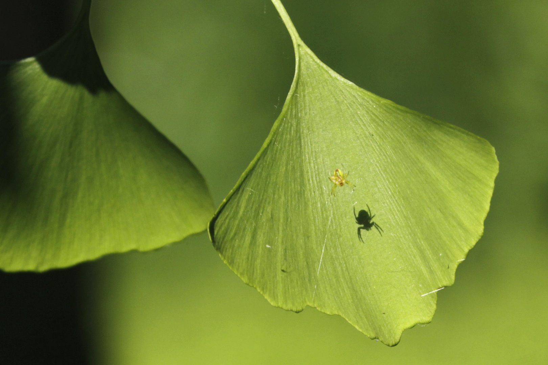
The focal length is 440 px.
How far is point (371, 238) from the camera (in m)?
0.09
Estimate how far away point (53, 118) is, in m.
0.09
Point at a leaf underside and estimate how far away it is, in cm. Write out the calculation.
Pixel: (323, 223)
Edge pixels: (211, 221), (490, 195)
Apparent size = sqrt((490 - 211)**2 + (221 - 195)**2) = 280 px
True size ~ 6.0 cm
Depth = focal length * true size / apparent size = 440 * 6.0 / 280 = 9.4 cm
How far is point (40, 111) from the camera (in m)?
0.09
